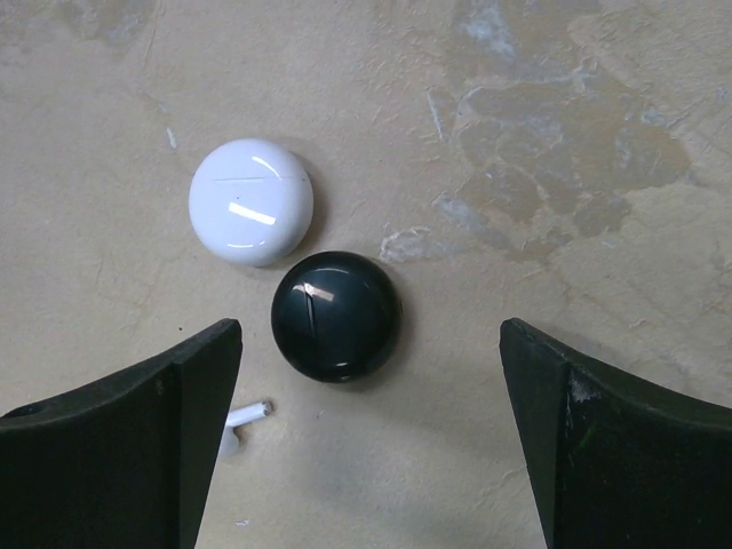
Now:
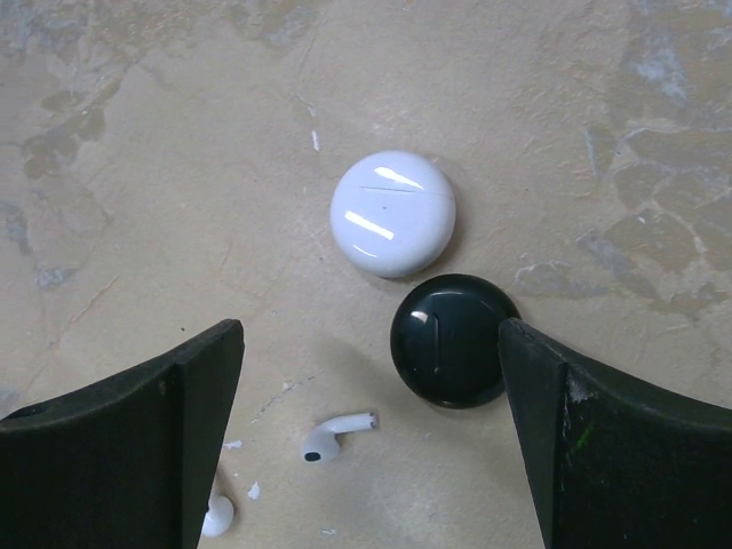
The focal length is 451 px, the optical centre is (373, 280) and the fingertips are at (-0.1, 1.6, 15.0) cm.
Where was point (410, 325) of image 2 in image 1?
[288, 309]
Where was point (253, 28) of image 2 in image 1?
[89, 26]
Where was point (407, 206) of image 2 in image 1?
[262, 193]
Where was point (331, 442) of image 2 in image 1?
[230, 436]
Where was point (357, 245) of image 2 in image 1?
[223, 238]
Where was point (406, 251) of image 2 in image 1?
[271, 237]
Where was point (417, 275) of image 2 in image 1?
[288, 259]
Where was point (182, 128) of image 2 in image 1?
[32, 141]
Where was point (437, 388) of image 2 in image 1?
[323, 365]
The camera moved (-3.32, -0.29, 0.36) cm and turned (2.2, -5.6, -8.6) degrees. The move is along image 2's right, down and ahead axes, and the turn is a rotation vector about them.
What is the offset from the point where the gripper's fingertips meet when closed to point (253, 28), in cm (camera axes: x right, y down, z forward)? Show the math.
Match in image 1: (89, 26)
Lens distortion: small
Without the rotation = (89, 26) rotated by (-2.2, 5.6, 8.6) degrees = (188, 27)
Disparity in x = 188 − 253 = -65 px
Pixels from centre = 188 − 373 = -185 px
Depth = (focal length × move right − pixels from centre × move ahead) ÷ disparity = (451 × (-3.32) − (-185) × 0.36) ÷ (-65) = (-1497.32 − (-66.6)) ÷ (-65) = -1430.72 ÷ (-65) = 22.0 cm
Right of the camera ≈ -6.0 cm
Down from the camera ≈ -12.5 cm
From the fingertips = (right, down, depth) − fingertips = (-6.0, -12.5, 22.0) − (-0.1, 1.6, 15.0) = (-5.9, -14.1, 7.0) cm
Would closing now pinch that exact spot? no
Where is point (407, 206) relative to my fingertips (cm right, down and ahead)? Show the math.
Match in image 1: (262, 193)
Lens distortion: small
Without the rotation = (262, 193) rotated by (-2.2, 5.6, 8.6) degrees = (321, 200)
Disparity in x = 321 − 407 = -86 px
Pixels from centre = 321 − 373 = -52 px
Depth = (focal length × move right − pixels from centre × move ahead) ÷ disparity = (451 × (-3.32) − (-52) × 0.36) ÷ (-86) = (-1497.32 − (-18.72)) ÷ (-86) = -1478.6 ÷ (-86) = 17.2 cm
Right of the camera = (x − centre x) × depth ÷ focal length = (407 − 373) × 17.2 ÷ 451 = 1.3 cm
Down from the camera = (y − centre y) × depth ÷ focal length = (206 − 280) × 17.2 ÷ 451 = -2.8 cm
From the fingertips = (right, down, depth) − fingertips = (1.3, -2.8, 17.2) − (-0.1, 1.6, 15.0) = (1.4, -4.4, 2.2) cm
Would closing now pinch that exact spot? no
